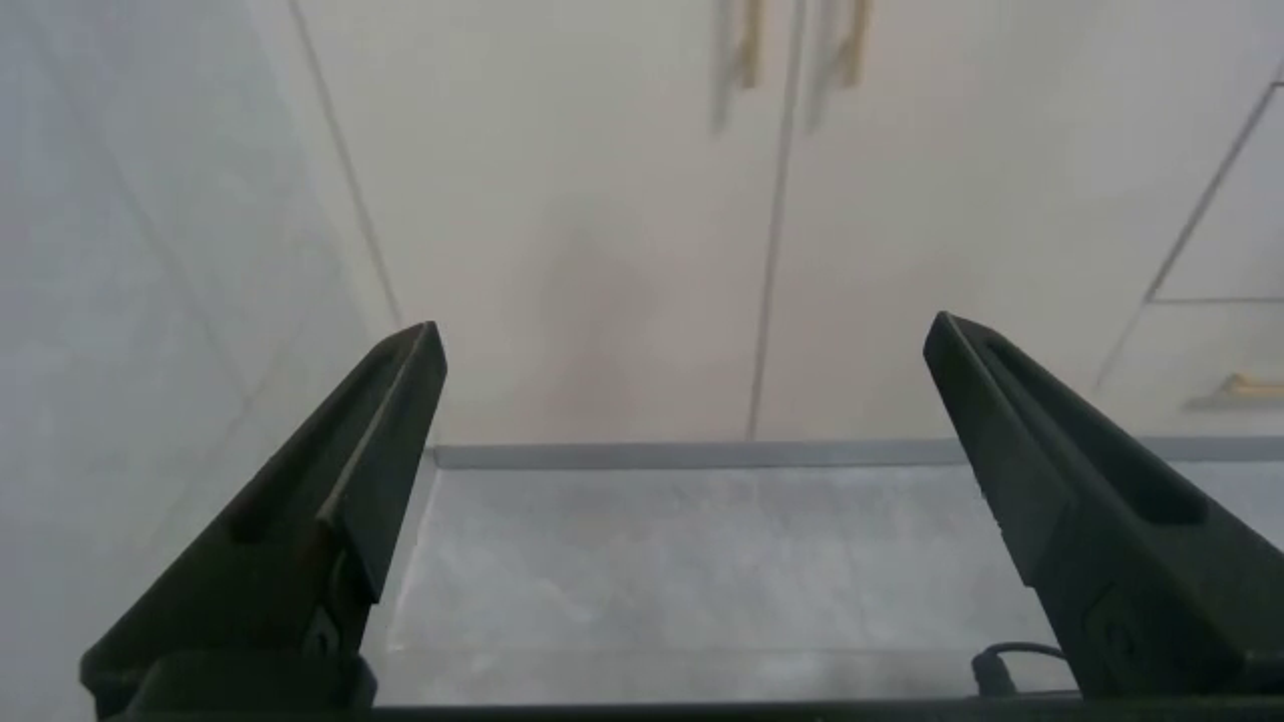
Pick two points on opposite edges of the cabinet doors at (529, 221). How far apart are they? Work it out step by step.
True size ≈ 36.6 cm
Endpoints: (376, 221), (769, 221)
Apparent size = 769 - 376 = 393 px
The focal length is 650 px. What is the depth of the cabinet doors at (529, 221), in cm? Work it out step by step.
Distance from the camera = focal length × true size / apparent size = 650 × 36.6 / 393 = 60.5 cm
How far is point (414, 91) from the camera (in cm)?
53.0
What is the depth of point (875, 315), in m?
0.686
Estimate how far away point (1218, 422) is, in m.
0.808
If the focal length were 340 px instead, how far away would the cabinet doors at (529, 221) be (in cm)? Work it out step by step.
Distance from the camera = focal length × true size / apparent size = 340 × 36.6 / 393 = 31.7 cm
